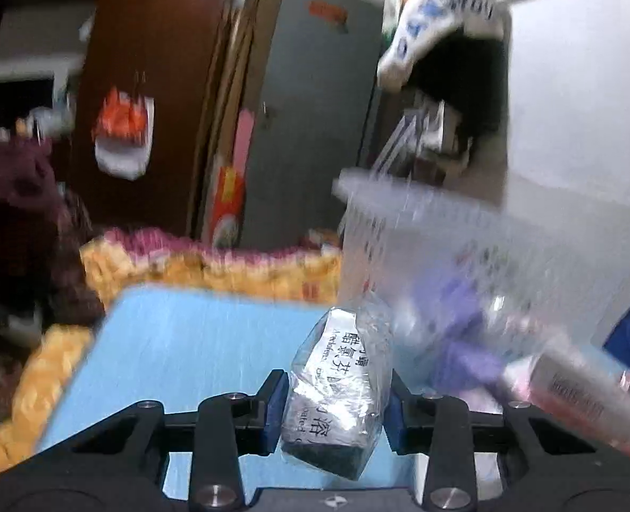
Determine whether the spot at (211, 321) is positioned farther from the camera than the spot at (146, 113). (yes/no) no
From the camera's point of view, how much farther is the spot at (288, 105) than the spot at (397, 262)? ~2.23 metres
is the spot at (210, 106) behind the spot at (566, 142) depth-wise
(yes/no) yes
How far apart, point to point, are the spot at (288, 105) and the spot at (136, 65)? ~1.03 metres
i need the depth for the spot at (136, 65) ~1.92 metres
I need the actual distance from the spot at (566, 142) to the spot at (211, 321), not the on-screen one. ~1.11 metres
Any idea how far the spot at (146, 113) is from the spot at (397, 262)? ~2.15 metres
